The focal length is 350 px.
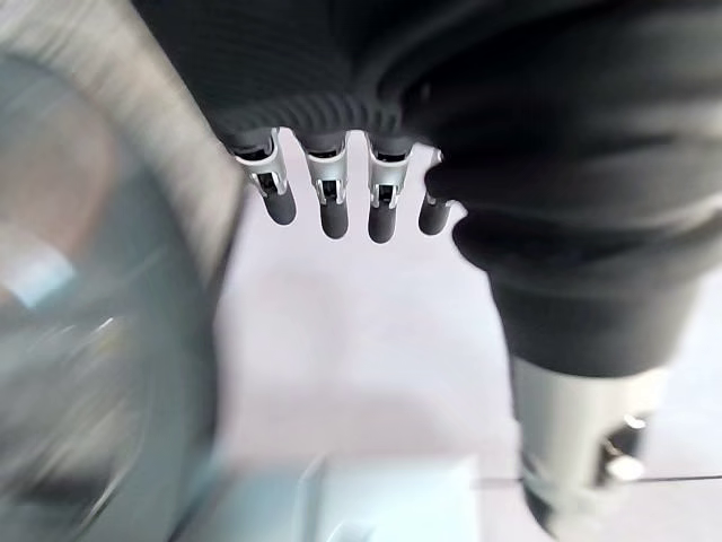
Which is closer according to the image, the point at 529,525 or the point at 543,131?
the point at 543,131

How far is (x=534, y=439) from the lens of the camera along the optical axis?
0.15m

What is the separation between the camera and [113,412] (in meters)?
0.19

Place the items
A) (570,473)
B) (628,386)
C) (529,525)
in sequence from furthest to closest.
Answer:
(529,525) → (570,473) → (628,386)

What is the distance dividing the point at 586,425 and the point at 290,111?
14.3cm

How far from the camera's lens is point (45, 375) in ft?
0.58

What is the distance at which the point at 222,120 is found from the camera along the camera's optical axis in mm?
73

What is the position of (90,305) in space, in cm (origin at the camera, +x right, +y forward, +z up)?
(-17.9, 22.7, -0.9)

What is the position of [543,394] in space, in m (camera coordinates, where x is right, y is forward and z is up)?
(0.063, 0.127, -0.037)

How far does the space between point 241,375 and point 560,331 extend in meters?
0.85

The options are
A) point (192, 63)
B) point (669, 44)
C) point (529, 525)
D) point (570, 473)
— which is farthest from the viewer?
point (529, 525)

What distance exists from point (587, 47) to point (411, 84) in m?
0.02

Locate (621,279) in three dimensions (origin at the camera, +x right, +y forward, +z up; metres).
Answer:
(0.038, 0.053, 0.002)

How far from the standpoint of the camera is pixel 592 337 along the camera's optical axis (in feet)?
0.31

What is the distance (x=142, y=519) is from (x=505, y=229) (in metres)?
0.31

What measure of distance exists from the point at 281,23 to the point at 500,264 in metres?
0.05

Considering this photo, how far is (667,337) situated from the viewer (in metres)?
0.09

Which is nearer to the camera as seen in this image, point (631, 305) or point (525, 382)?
point (631, 305)

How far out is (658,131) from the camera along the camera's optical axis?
1.74 inches

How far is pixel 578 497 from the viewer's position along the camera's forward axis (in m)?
0.17

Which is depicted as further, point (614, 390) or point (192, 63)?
point (614, 390)

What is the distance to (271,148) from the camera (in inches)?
5.63

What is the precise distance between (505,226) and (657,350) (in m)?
0.07
